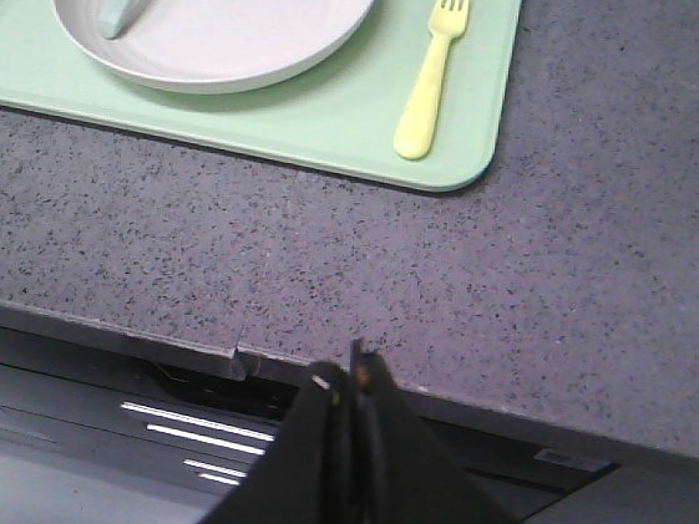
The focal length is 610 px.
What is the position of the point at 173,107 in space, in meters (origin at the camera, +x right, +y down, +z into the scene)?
(-0.112, -0.099, 0.387)

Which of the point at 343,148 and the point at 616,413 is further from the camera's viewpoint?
the point at 343,148

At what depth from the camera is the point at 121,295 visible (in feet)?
1.07

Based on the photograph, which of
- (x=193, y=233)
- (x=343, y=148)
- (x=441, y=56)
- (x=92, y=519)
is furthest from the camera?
(x=92, y=519)

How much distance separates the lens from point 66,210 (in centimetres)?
35.3

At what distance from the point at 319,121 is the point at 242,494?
331mm

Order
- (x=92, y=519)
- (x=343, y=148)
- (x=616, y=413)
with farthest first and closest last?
(x=92, y=519)
(x=343, y=148)
(x=616, y=413)

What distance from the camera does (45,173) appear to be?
14.41 inches

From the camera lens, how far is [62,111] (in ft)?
1.24

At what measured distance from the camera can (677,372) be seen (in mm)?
307

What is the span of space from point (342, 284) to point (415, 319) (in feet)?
0.14

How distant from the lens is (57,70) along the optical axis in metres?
0.40

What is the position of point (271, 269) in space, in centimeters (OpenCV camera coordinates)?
(-4.3, 0.4, 33.5)

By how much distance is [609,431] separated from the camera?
0.29 metres

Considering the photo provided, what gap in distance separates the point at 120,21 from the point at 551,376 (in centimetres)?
34.9

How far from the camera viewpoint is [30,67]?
40.3cm

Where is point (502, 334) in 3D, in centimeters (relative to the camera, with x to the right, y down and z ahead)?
(7.8, 3.7, 31.6)

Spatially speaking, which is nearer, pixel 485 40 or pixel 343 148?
pixel 343 148

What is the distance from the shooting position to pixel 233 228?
347mm

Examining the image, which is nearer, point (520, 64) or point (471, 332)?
point (471, 332)

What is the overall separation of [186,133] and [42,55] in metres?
0.13

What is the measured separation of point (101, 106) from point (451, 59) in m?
0.23

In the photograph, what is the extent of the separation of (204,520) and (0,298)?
310 mm
